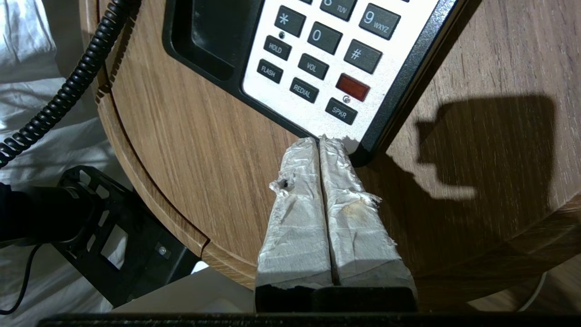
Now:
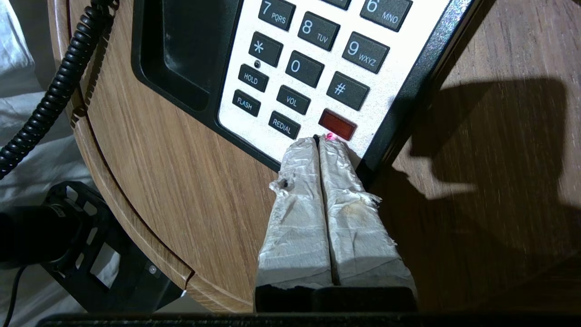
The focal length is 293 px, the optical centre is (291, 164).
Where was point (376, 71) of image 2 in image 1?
[388, 38]
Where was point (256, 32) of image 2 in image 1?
[282, 6]
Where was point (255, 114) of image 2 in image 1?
[277, 81]
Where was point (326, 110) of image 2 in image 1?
[342, 74]
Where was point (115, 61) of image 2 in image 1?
[141, 41]
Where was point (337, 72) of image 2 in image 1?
[353, 40]
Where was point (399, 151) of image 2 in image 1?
[405, 118]
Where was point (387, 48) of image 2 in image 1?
[399, 16]
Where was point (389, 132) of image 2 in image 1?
[398, 92]
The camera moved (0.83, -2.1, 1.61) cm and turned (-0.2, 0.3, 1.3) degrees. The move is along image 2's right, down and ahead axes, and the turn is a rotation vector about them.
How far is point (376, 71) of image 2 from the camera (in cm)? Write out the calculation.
Same point in image 1: (388, 38)
Lens distortion: small
With the camera's turn undone = (388, 38) rotated by (0.2, -0.3, -1.3) degrees = (384, 35)
Shift in y = 35 - 71 = -36 px
Pixels from centre = 35 - 164 = -129 px
Depth = (focal length * move down - pixels from centre * move ahead) / shift = (293 * (-2.1) - (-129) * 1.61) / (-36) = (-615.3 - (-207.69)) / (-36) = -407.61 / (-36) = 11.3 cm
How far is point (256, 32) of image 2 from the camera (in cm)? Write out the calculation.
Same point in image 1: (282, 6)
Lens distortion: small
With the camera's turn undone = (282, 6) rotated by (0.2, -0.3, -1.3) degrees = (277, 5)
Shift in y = 5 - 32 = -27 px
Pixels from centre = 5 - 164 = -159 px
Depth = (focal length * move down - pixels from centre * move ahead) / shift = (293 * (-2.1) - (-159) * 1.61) / (-27) = (-615.3 - (-255.99)) / (-27) = -359.31 / (-27) = 13.3 cm
